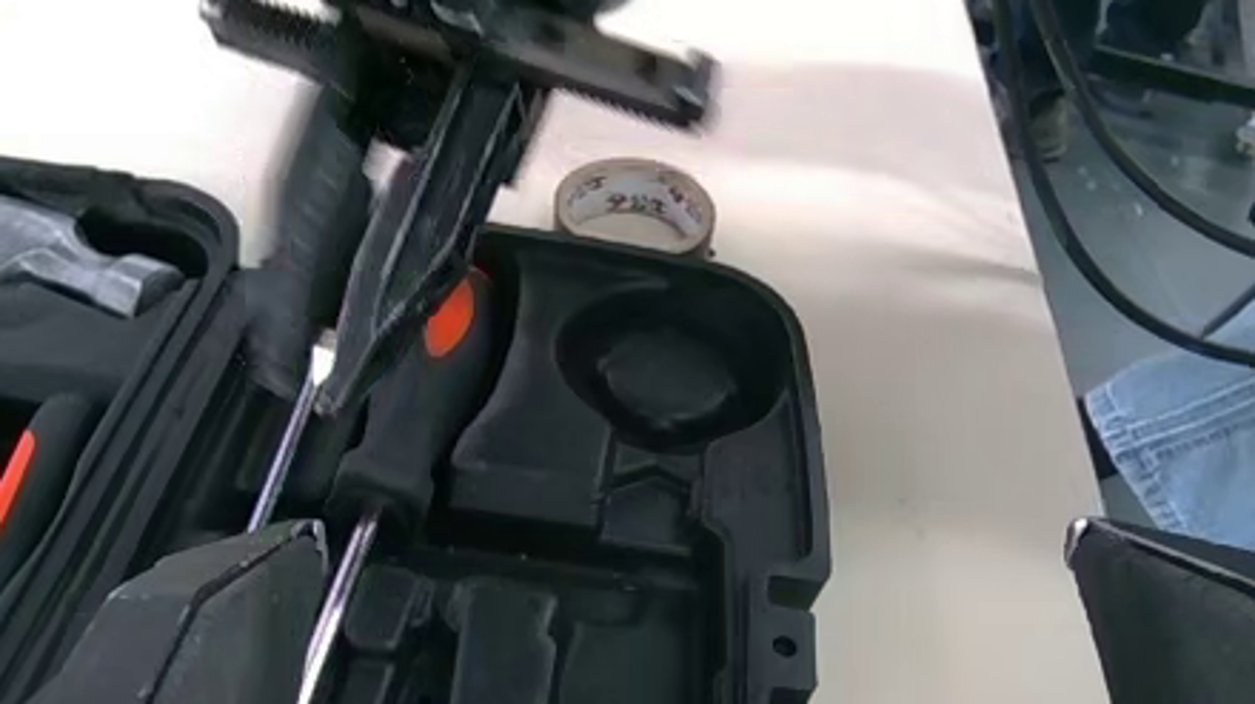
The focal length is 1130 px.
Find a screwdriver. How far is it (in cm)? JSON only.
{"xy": [429, 397], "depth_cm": 26.1}
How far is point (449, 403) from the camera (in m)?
0.26
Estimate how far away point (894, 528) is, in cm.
28.2
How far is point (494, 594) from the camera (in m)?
0.23
